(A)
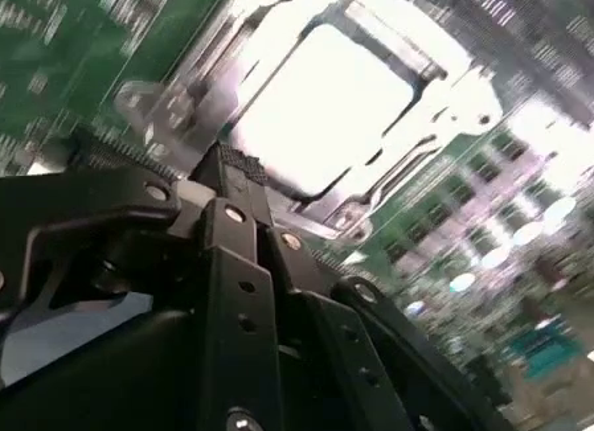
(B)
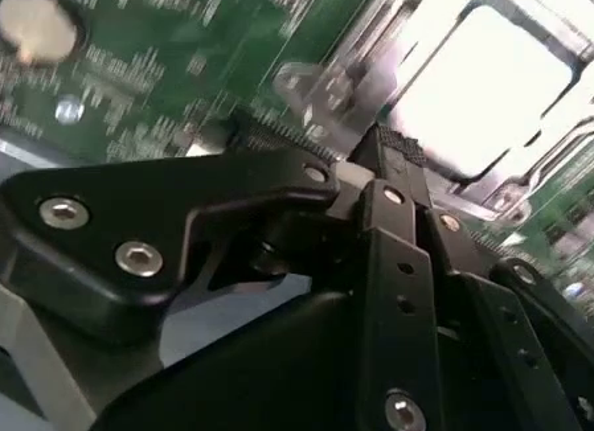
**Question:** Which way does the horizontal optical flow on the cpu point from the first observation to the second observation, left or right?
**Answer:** Right.

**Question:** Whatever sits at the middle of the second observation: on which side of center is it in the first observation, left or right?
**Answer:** Left.

